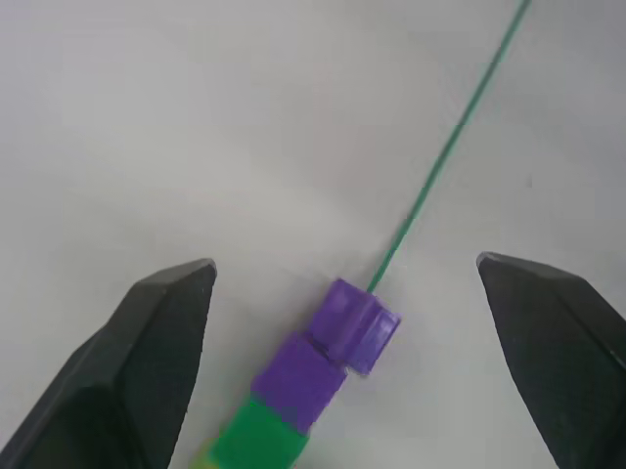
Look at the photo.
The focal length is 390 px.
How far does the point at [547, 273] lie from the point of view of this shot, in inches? 3.1
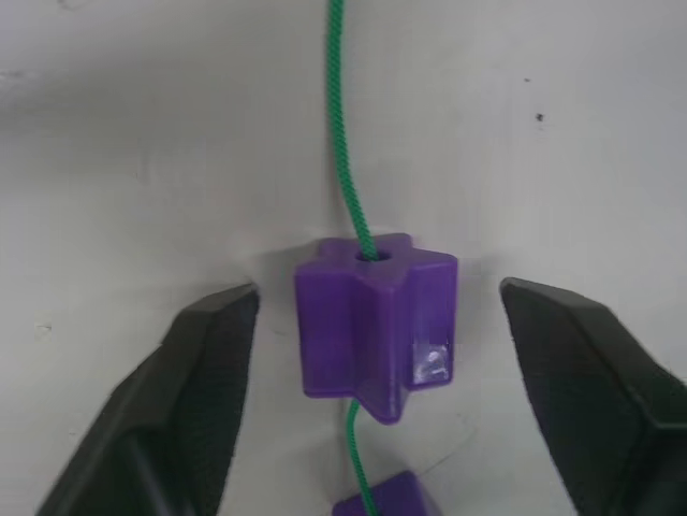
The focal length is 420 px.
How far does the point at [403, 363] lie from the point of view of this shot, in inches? 3.4
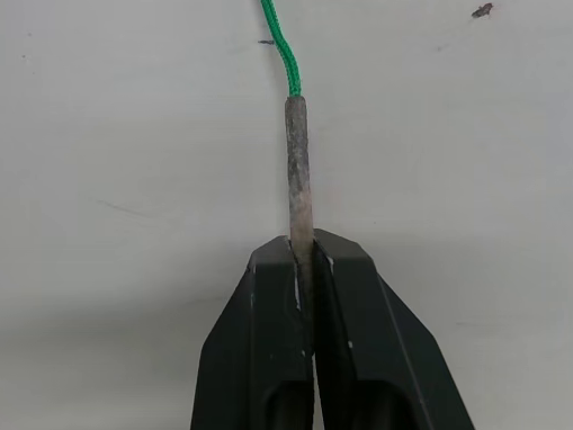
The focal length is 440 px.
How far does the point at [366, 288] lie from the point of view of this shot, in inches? 2.9
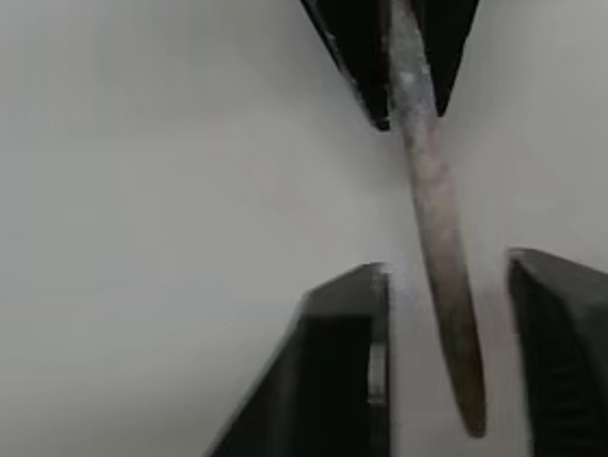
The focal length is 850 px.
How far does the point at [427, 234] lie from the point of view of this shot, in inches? 3.9
